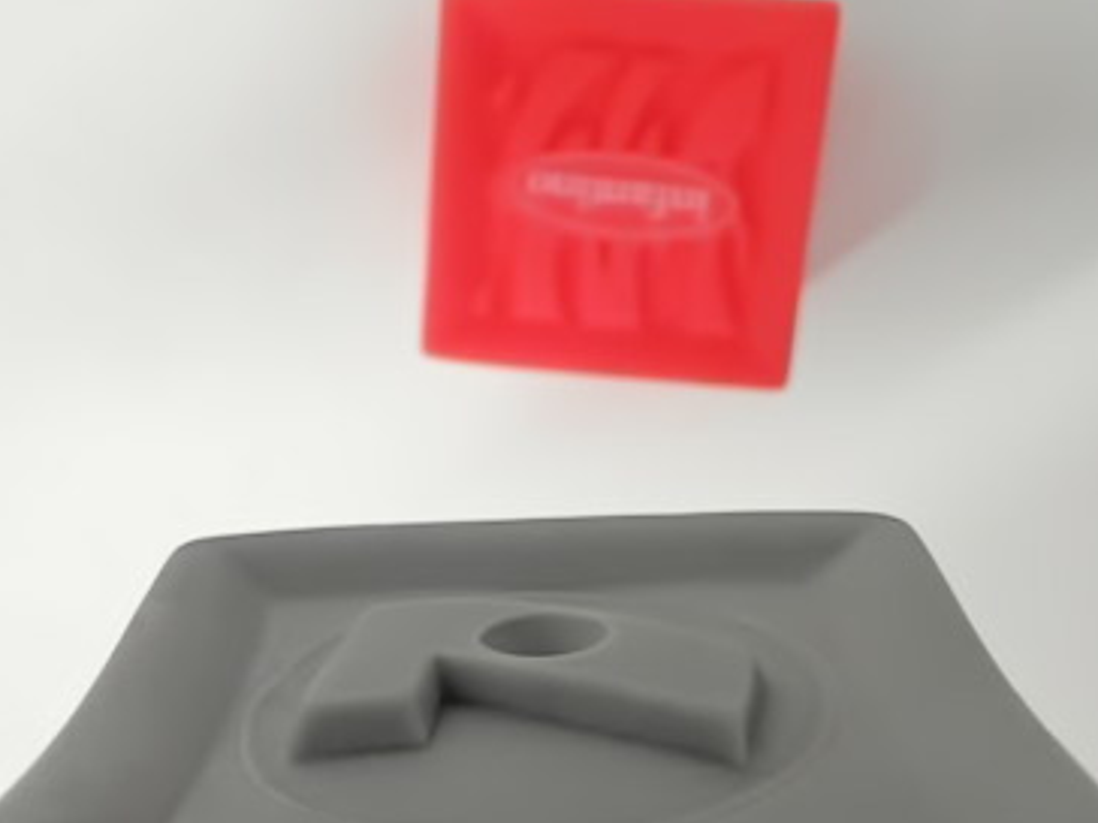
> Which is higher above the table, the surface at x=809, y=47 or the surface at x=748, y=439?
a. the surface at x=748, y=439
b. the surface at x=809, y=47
b. the surface at x=809, y=47
